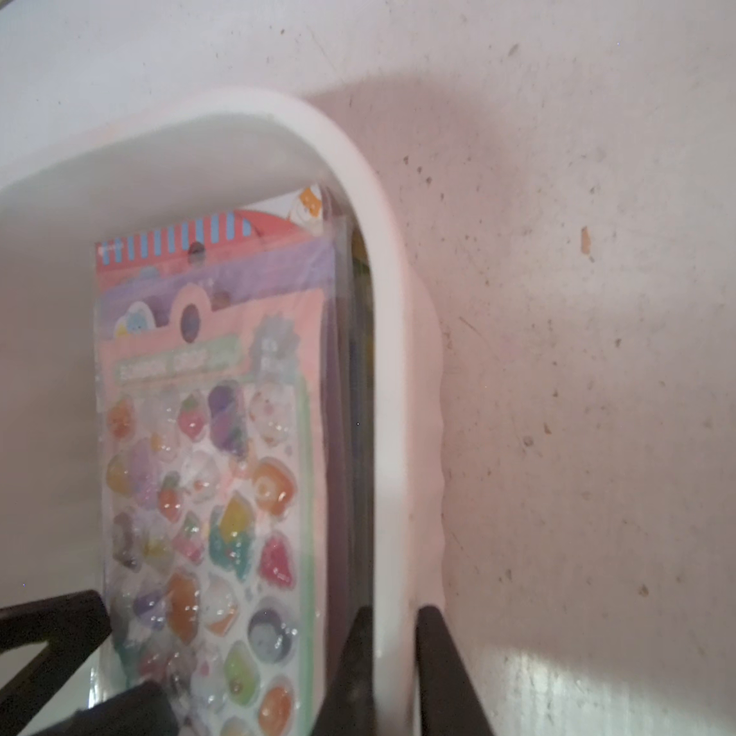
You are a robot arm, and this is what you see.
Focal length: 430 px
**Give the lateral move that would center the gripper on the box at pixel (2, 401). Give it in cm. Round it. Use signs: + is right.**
-14

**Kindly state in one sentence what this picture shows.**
The picture shows packs of colourful stickers inside a white plastic container on a worn, light-coloured surface, with dark gripper fingers at the lower edge.

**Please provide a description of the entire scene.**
A white plastic container with rounded corners rests on a pale, speckled and scuffed surface. Inside it stand several packaged sheets of colourful, puffy stickers, the front one having a pink and green border. Dark gripper parts are visible along the bottom of the view, on both sides of the container's wall.

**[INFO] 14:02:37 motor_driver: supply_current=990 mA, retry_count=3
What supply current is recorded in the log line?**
The recorded supply current is 990 mA.

